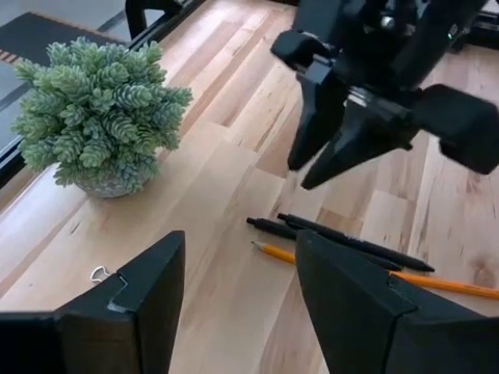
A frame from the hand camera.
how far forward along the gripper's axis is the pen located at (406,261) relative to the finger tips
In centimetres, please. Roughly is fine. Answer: 17 cm
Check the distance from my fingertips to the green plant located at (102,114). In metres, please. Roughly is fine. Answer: 0.21 m
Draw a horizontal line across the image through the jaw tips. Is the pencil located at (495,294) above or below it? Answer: below
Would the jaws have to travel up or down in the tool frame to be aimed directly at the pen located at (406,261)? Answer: down
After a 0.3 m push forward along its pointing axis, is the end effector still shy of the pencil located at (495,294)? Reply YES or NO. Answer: NO
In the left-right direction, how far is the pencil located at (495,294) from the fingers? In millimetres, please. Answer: 227 mm to the right
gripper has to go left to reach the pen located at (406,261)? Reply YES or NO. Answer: NO
